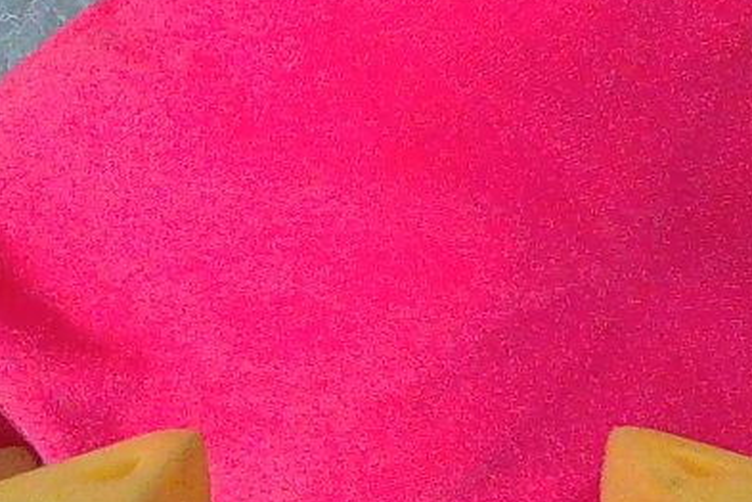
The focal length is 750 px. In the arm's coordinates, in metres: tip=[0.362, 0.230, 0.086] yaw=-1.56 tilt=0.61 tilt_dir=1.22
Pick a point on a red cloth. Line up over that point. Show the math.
Red cloth: pixel (550, 115)
Spot straight below the gripper: (563, 314)
Offset right in the image ≈ -0.005 m
Offset up in the image ≈ 0.036 m
Image right, in the arm's axes = (cos(yaw), sin(yaw)) = (cos(-1.56), sin(-1.56)) = (0.011, -1.000)
Image up, in the arm's axes = (-sin(yaw), cos(yaw)) = (1.000, 0.011)
Move = offset right × image right + offset up × image up = -0.005 × (0.011, -1.000) + 0.036 × (1.000, 0.011) = (0.036, 0.005) m
New position = tip + move = (0.362, 0.230) + (0.036, 0.005) = (0.398, 0.235) m
Distance to move = √(0.036² + 0.005²) = 0.036 m
Lined up already (within 0.02 m)? 0.036 ≥ 0.02, so no
